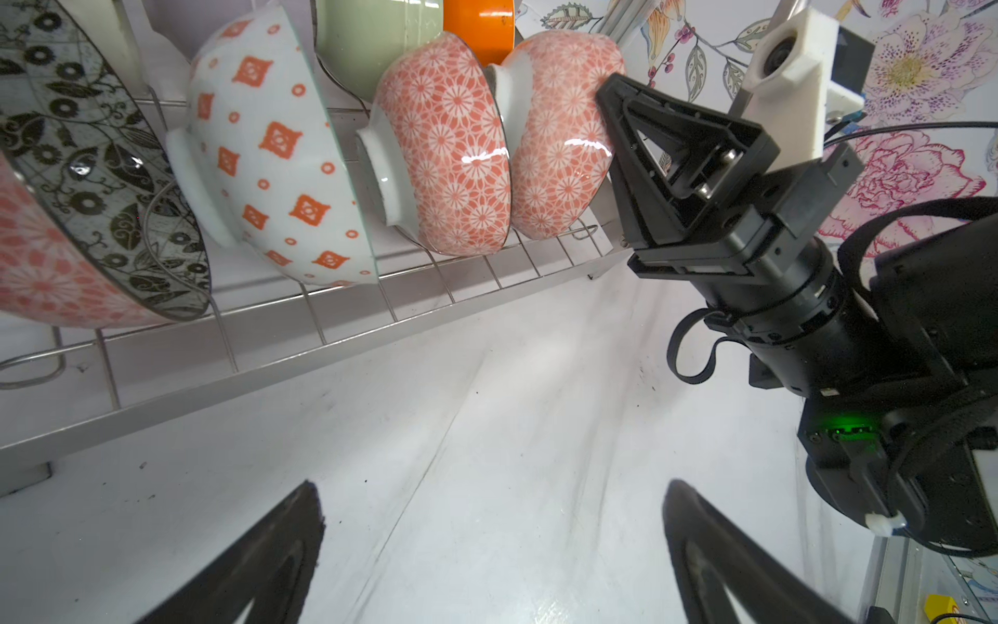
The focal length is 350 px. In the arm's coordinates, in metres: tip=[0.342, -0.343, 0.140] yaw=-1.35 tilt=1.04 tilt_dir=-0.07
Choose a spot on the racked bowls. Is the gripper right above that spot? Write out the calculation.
Racked bowls: pixel (442, 151)
Going straight down, the gripper lands at: (387, 511)
Offset right in the image ≈ -0.018 m, after correcting for the viewing angle (in raw pixels, the point is right of the landing spot)
Offset up in the image ≈ 0.135 m
Image right, in the arm's axes = (cos(yaw), sin(yaw)) = (cos(-1.35), sin(-1.35)) = (0.219, -0.976)
Image up, in the arm's axes = (-sin(yaw), cos(yaw)) = (0.976, 0.219)
Move = offset right * image right + offset up * image up = -0.018 * (0.219, -0.976) + 0.135 * (0.976, 0.219) = (0.128, 0.047) m
Target = tip + move = (0.342, -0.343) + (0.128, 0.047) = (0.470, -0.296) m
Distance to move = sqrt(0.128^2 + 0.047^2) = 0.136 m
Lined up (within 0.02 m)? 0.136 >= 0.02, so no
